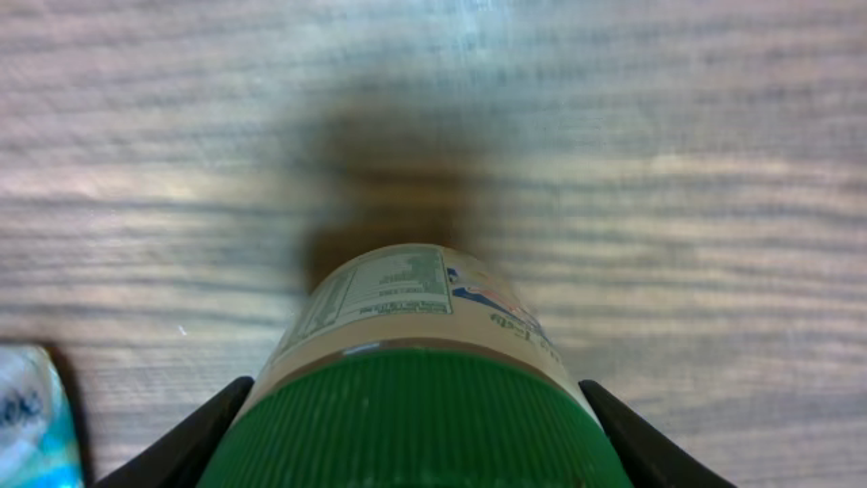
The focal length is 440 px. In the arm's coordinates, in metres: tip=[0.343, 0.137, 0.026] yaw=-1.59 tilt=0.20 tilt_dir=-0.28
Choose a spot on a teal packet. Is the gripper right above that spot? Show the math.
Teal packet: pixel (41, 460)
Where the gripper would land: (423, 335)
Gap right in the picture ≈ -0.101 m
Gap up in the picture ≈ -0.028 m
Picture right, in the arm's axes = (cos(yaw), sin(yaw)) = (cos(-1.59), sin(-1.59)) = (-0.019, -1.000)
Picture up, in the arm's axes = (-sin(yaw), cos(yaw)) = (1.000, -0.019)
Move = gap right * picture right + gap up * picture up = -0.101 * (-0.019, -1.000) + (-0.028) * (1.000, -0.019) = (-0.026, 0.102) m
Target = tip + move = (0.343, 0.137) + (-0.026, 0.102) = (0.317, 0.239) m
Distance to move = sqrt((-0.026)^2 + 0.102^2) = 0.105 m
Lined up (within 0.02 m)? 0.105 >= 0.02, so no
